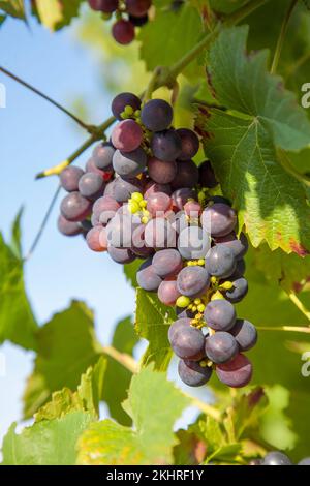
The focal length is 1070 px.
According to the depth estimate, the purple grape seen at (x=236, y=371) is 53.0 centimeters from the camera.
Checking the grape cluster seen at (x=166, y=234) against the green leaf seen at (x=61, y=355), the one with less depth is the grape cluster.
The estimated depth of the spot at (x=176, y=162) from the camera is 54.7 centimeters.
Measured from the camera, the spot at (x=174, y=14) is 74.7 centimeters away.
